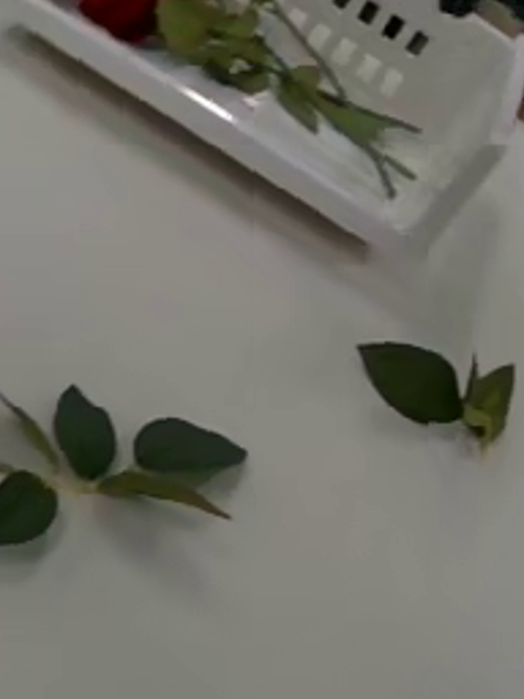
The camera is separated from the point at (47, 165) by 66.2 centimeters.
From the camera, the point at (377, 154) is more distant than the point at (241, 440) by 29.0 centimeters.
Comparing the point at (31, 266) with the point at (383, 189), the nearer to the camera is the point at (31, 266).
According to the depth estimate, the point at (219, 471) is 53.6 centimeters from the camera.
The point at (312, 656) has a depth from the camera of 49.0 centimeters.
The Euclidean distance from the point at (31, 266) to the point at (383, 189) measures 33.8 centimeters.
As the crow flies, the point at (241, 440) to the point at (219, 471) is 3.5 centimeters.
